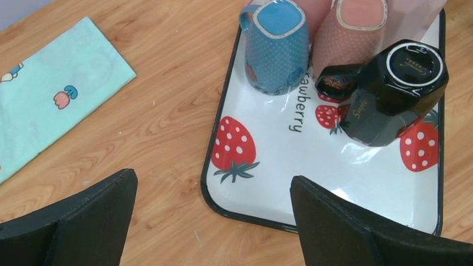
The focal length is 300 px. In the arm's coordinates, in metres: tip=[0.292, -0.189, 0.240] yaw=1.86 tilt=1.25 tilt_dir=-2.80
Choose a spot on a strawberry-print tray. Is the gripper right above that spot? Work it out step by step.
Strawberry-print tray: pixel (272, 138)
Where the gripper would land: (242, 222)
Gap right in the image ≈ 0.039 m
Gap up in the image ≈ 0.106 m
Image right, in the arm's axes = (cos(yaw), sin(yaw)) = (cos(1.86), sin(1.86)) = (-0.285, 0.958)
Image up, in the arm's axes = (-sin(yaw), cos(yaw)) = (-0.958, -0.285)
Move = gap right × image right + gap up × image up = 0.039 × (-0.285, 0.958) + 0.106 × (-0.958, -0.285) = (-0.113, 0.007) m
New position = tip + move = (0.292, -0.189) + (-0.113, 0.007) = (0.179, -0.182) m
Length of the move = √((-0.113)² + 0.007²) = 0.113 m
Lined up (within 0.02 m)? 0.113 ≥ 0.02, so no
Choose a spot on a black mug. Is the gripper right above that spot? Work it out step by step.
Black mug: pixel (403, 79)
Where the gripper would land: (242, 222)
Gap right in the image ≈ 0.155 m
Gap up in the image ≈ 0.114 m
Image right, in the arm's axes = (cos(yaw), sin(yaw)) = (cos(1.86), sin(1.86)) = (-0.285, 0.958)
Image up, in the arm's axes = (-sin(yaw), cos(yaw)) = (-0.958, -0.285)
Move = gap right × image right + gap up × image up = 0.155 × (-0.285, 0.958) + 0.114 × (-0.958, -0.285) = (-0.153, 0.116) m
New position = tip + move = (0.292, -0.189) + (-0.153, 0.116) = (0.139, -0.073) m
Length of the move = √((-0.153)² + 0.116²) = 0.192 m
Lined up (within 0.02 m)? 0.192 ≥ 0.02, so no
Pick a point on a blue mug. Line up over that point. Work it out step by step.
Blue mug: pixel (276, 32)
Where the gripper would land: (242, 222)
Gap right in the image ≈ 0.046 m
Gap up in the image ≈ 0.183 m
Image right, in the arm's axes = (cos(yaw), sin(yaw)) = (cos(1.86), sin(1.86)) = (-0.285, 0.958)
Image up, in the arm's axes = (-sin(yaw), cos(yaw)) = (-0.958, -0.285)
Move = gap right × image right + gap up × image up = 0.046 × (-0.285, 0.958) + 0.183 × (-0.958, -0.285) = (-0.188, -0.008) m
New position = tip + move = (0.292, -0.189) + (-0.188, -0.008) = (0.104, -0.197) m
Length of the move = √((-0.188)² + (-0.008)²) = 0.188 m
Lined up already (within 0.02 m)? 0.188 ≥ 0.02, so no
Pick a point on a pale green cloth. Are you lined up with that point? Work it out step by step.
Pale green cloth: pixel (26, 110)
Where the gripper would land: (242, 222)
Gap right in the image ≈ -0.327 m
Gap up in the image ≈ 0.165 m
Image right, in the arm's axes = (cos(yaw), sin(yaw)) = (cos(1.86), sin(1.86)) = (-0.285, 0.958)
Image up, in the arm's axes = (-sin(yaw), cos(yaw)) = (-0.958, -0.285)
Move = gap right × image right + gap up × image up = -0.327 × (-0.285, 0.958) + 0.165 × (-0.958, -0.285) = (-0.065, -0.360) m
New position = tip + move = (0.292, -0.189) + (-0.065, -0.360) = (0.227, -0.549) m
Length of the move = √((-0.065)² + (-0.360)²) = 0.366 m
Lined up (within 0.02 m)? 0.366 ≥ 0.02, so no
